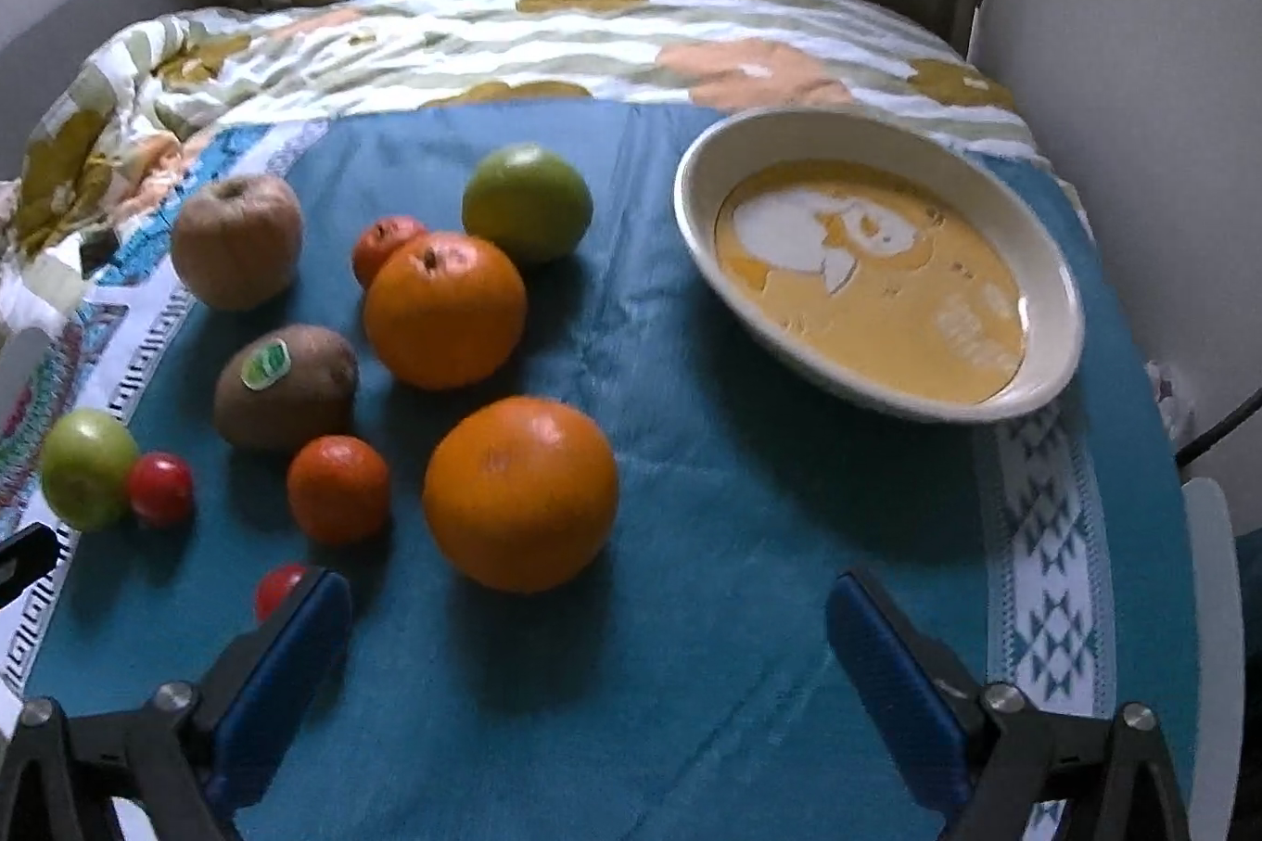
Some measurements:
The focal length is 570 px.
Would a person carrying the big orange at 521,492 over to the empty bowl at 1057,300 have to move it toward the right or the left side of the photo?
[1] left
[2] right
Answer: 2
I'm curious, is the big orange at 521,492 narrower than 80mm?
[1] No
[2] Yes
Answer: 2
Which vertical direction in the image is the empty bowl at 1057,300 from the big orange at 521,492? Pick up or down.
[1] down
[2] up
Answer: 2
